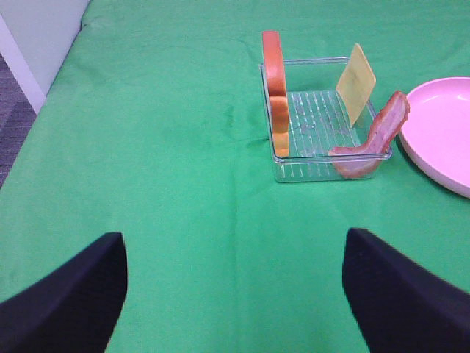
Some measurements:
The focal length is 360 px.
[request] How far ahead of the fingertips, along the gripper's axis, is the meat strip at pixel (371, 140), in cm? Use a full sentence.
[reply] Projected onto the approach axis, the distance from the fingertips to the meat strip at pixel (371, 140) comes to 31.7 cm.
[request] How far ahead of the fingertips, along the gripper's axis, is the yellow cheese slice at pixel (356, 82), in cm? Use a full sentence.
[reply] Projected onto the approach axis, the distance from the fingertips to the yellow cheese slice at pixel (356, 82) comes to 38.4 cm.
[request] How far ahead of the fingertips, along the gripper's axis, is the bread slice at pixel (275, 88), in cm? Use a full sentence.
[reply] Projected onto the approach axis, the distance from the fingertips to the bread slice at pixel (275, 88) comes to 29.0 cm.
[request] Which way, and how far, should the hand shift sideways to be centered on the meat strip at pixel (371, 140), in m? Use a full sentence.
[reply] The left-right offset of the meat strip at pixel (371, 140) with respect to the end effector is 0.172 m right.
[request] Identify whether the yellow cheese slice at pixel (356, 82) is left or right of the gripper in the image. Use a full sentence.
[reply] Measured against the claw, the yellow cheese slice at pixel (356, 82) lies right.
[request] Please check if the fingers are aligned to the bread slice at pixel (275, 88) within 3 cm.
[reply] No.
